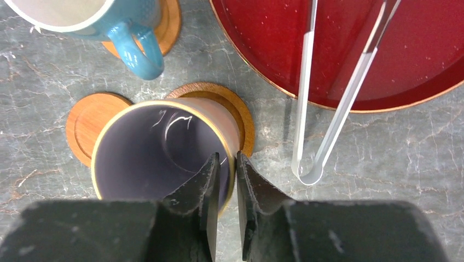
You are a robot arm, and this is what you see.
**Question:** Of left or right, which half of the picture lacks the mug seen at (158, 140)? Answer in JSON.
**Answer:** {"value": "right"}

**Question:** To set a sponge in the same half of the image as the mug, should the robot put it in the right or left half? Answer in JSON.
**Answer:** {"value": "left"}

